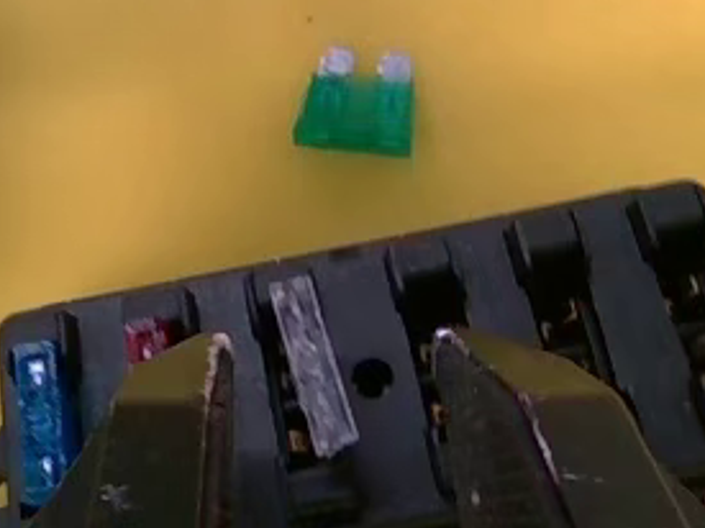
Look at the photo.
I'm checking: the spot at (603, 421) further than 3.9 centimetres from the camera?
yes
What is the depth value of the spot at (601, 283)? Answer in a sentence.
The picture puts the spot at (601, 283) at a depth of 12 centimetres.
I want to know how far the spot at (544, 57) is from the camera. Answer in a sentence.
The spot at (544, 57) lies at roughly 17 centimetres from the camera.
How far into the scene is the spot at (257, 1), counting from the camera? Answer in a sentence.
By my estimate, the spot at (257, 1) is 17 centimetres from the camera.
